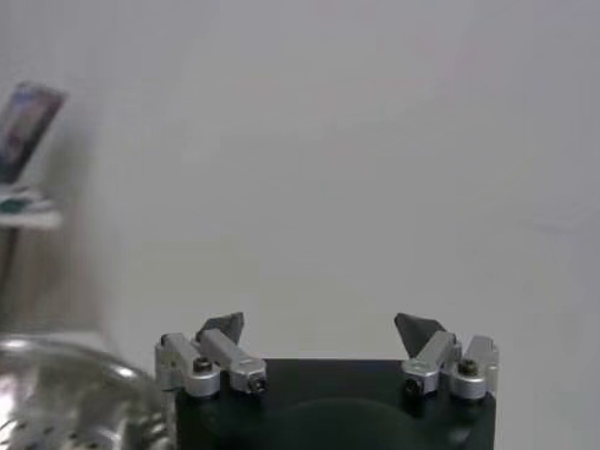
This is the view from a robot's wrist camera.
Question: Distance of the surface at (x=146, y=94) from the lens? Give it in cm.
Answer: Approximately 83.8 cm

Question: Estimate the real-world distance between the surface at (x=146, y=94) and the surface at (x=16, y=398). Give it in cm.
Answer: Approximately 64.6 cm

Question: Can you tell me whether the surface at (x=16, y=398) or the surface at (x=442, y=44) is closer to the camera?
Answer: The surface at (x=16, y=398)

